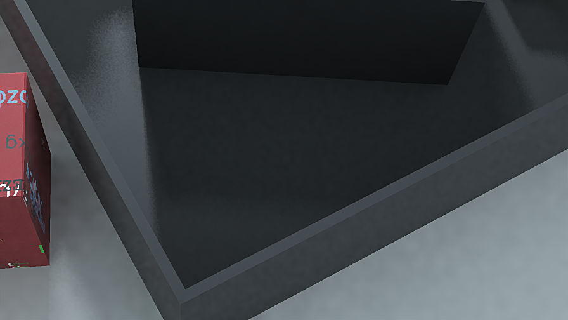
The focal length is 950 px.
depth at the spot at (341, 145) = 496 mm
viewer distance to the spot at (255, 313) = 450 mm
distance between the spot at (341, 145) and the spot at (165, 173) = 92 mm
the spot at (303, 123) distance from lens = 500 mm
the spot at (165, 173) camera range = 480 mm
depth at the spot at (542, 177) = 501 mm
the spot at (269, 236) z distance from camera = 470 mm
